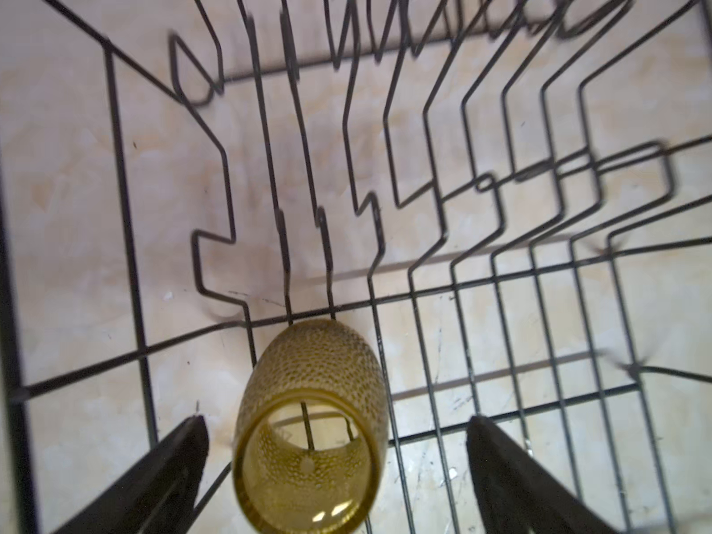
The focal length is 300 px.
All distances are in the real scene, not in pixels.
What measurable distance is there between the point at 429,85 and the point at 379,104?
3.7 cm

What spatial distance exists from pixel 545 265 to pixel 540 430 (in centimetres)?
10.4

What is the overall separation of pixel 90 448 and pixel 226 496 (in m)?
0.10

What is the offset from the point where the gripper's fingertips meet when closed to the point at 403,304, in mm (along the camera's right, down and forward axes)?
(39, -26, 113)

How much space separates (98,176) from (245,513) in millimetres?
223

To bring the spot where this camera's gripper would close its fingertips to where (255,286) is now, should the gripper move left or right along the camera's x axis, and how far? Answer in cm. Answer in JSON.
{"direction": "left", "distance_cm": 6.2}

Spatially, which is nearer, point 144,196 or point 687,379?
point 144,196

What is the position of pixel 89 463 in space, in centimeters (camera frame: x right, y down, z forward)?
(-17.9, 12.3, 18.9)

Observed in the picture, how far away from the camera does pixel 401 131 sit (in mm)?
210

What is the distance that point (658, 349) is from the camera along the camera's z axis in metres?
0.22

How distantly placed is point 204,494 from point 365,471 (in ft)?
0.51

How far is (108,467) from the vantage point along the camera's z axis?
0.19 metres

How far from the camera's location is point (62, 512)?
18.6 cm

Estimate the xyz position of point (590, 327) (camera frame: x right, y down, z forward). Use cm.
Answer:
(15.9, 3.8, 21.6)

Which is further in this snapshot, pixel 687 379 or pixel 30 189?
pixel 687 379

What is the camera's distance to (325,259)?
205 mm

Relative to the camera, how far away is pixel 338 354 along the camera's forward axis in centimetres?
12.8

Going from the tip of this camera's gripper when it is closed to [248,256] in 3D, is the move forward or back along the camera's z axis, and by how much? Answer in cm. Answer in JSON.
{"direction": "forward", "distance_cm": 10.8}

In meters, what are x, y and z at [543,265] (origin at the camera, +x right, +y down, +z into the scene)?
(0.127, -0.001, 0.214)

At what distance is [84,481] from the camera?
0.19 meters

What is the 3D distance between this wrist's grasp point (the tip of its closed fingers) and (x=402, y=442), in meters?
0.13

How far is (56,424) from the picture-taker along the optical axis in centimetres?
18.8

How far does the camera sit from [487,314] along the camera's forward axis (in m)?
0.21

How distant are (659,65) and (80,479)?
48.8 centimetres
